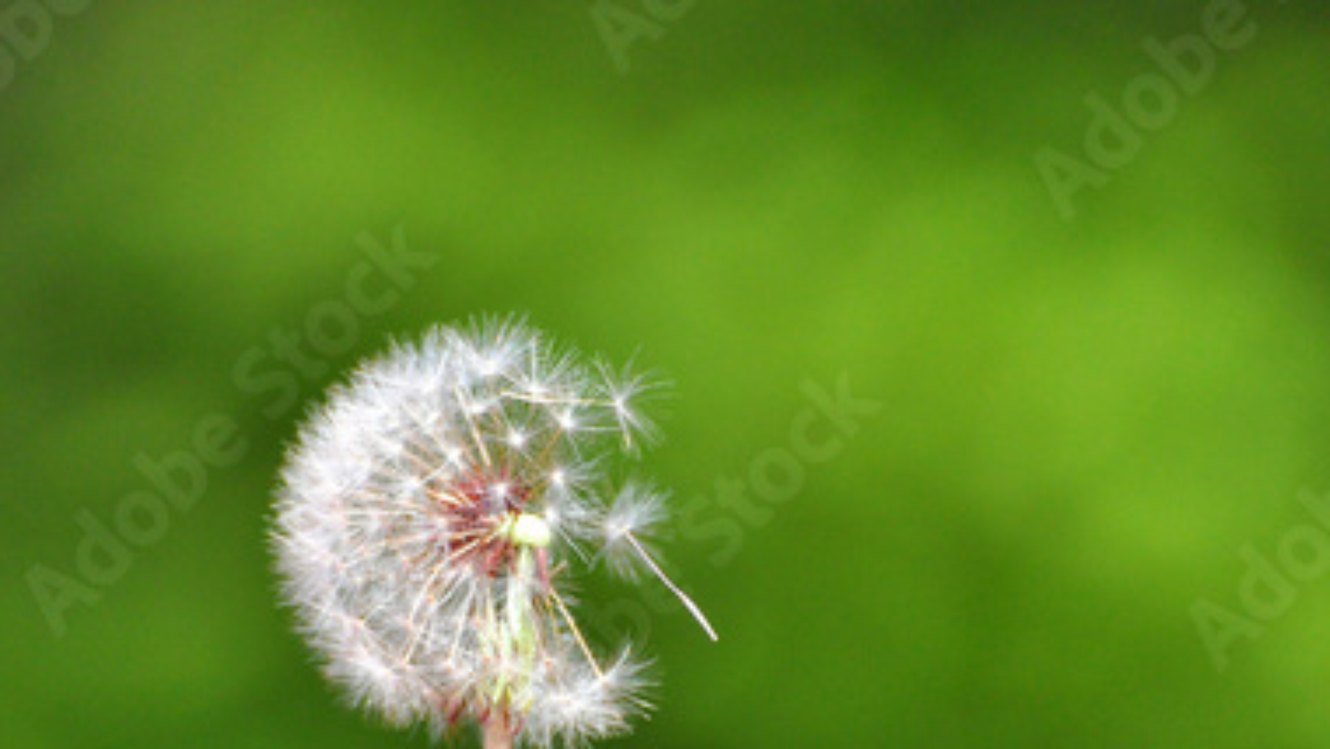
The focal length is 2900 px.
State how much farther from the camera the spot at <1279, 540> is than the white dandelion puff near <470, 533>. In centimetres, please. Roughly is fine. My estimate is 8 cm.
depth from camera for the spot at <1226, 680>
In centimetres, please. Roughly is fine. The depth is 37 cm.
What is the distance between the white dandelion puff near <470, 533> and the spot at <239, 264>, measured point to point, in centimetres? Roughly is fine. 9 cm or so.
